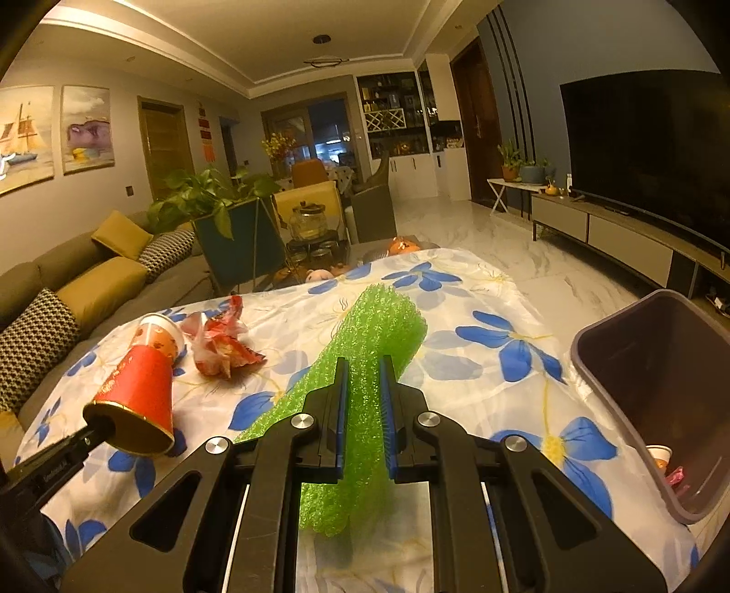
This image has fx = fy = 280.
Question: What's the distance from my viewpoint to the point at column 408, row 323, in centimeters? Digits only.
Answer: 13.5

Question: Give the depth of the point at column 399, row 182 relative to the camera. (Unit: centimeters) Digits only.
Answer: 442.5

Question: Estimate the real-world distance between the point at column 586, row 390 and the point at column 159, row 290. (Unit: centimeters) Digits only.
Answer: 156.6

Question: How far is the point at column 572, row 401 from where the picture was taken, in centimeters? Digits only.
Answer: 13.8

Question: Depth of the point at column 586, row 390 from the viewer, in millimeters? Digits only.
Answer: 160

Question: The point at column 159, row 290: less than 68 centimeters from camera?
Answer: No.

